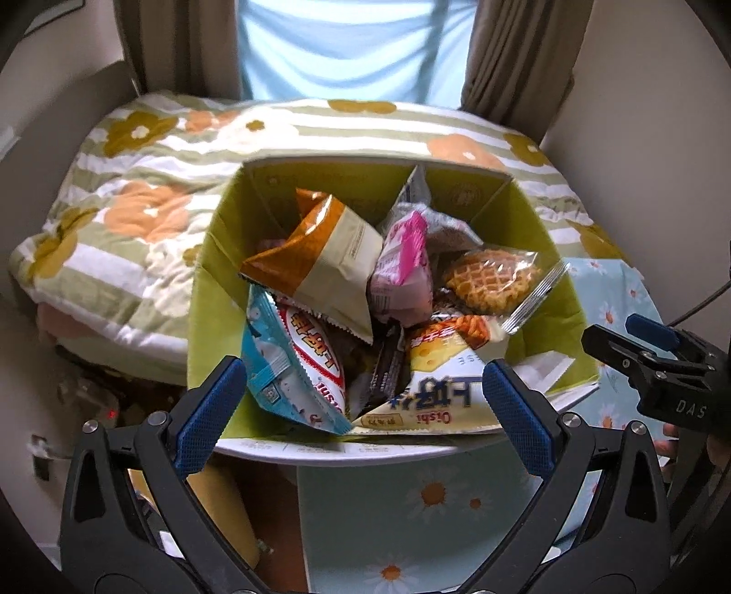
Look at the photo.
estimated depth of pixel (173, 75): 80 centimetres.
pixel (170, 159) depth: 65 centimetres.
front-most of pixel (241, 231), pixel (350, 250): Pixel (350, 250).
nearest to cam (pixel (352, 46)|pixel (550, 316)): Pixel (550, 316).
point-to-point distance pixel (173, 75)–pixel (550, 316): 157 centimetres.
